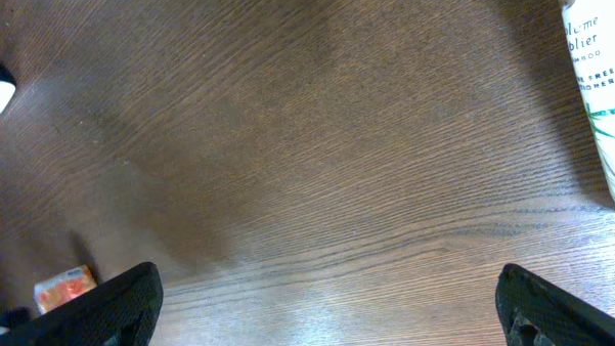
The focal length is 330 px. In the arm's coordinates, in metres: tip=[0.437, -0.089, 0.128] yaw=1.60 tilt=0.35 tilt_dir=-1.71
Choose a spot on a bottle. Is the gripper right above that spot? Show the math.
Bottle: pixel (608, 4)
Spot straight below the gripper: (396, 143)
Offset right in the image ~ 0.076 m
Offset up in the image ~ 0.077 m
Image right, in the arm's axes = (cos(yaw), sin(yaw)) = (cos(1.60), sin(1.60)) = (-0.029, 1.000)
Image up, in the arm's axes = (-sin(yaw), cos(yaw)) = (-1.000, -0.029)
Move = offset right * image right + offset up * image up = 0.076 * (-0.029, 1.000) + 0.077 * (-1.000, -0.029) = (-0.079, 0.074) m
Goal = tip + move = (0.437, -0.089) + (-0.079, 0.074) = (0.358, -0.015) m
Length of the move = sqrt((-0.079)**2 + 0.074**2) = 0.108 m
Lined up (within 0.02 m)? 0.108 >= 0.02, so no
